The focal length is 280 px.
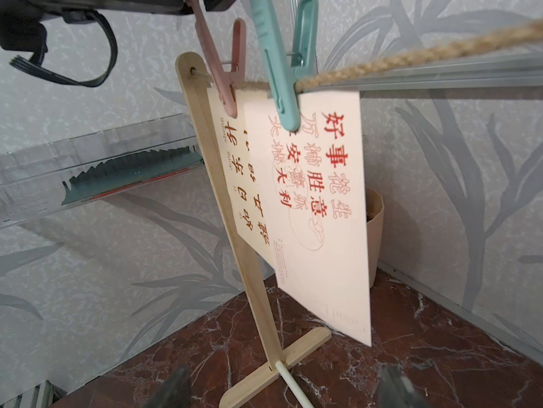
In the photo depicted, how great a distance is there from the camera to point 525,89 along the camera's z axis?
1.122 feet

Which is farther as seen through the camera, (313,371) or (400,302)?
(400,302)

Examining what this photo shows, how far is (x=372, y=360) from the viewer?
0.449 meters

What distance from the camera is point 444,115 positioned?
0.438 metres

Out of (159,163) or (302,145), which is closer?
(302,145)

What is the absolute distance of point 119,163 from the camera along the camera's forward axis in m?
0.492

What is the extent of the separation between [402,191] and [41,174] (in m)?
0.656

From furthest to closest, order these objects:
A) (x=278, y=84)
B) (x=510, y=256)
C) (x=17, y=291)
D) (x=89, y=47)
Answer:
(x=17, y=291), (x=89, y=47), (x=510, y=256), (x=278, y=84)

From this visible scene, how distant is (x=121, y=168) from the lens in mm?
490

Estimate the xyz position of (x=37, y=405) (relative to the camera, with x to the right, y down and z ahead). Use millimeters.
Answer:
(-438, 353, 521)

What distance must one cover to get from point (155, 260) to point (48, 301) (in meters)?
0.194

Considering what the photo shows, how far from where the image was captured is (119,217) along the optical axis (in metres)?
0.558

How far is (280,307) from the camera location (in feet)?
1.953

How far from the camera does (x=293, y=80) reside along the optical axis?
14.6 centimetres

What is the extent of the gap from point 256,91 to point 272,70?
35 mm

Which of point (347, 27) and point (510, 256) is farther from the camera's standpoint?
point (347, 27)

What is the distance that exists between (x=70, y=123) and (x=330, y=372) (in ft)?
1.919

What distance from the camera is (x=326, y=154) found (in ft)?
0.473

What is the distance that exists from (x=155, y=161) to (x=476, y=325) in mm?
646

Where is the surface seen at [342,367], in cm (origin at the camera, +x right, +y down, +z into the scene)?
(12.1, 25.8, 45.2)

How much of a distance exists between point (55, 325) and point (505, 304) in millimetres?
832

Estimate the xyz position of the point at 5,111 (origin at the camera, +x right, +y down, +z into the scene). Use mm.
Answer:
(-402, -129, 444)

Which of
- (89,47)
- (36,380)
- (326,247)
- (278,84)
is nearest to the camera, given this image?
(278,84)
